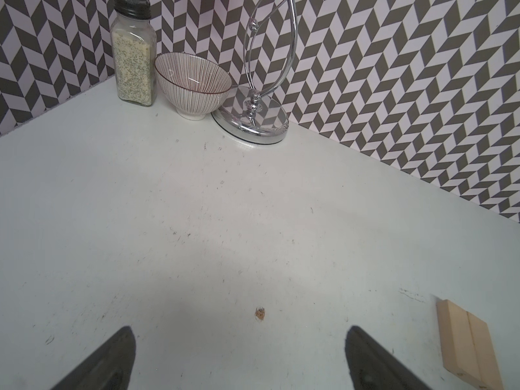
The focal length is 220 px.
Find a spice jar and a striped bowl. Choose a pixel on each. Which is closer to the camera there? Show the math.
Spice jar: pixel (134, 39), depth ≈ 28.1 cm
Striped bowl: pixel (195, 83), depth ≈ 38.0 cm
Compare the depths: 28.1 < 38.0
Closer: spice jar
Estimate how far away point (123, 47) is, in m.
0.286
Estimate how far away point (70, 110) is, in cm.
30.0
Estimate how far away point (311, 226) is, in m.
0.295
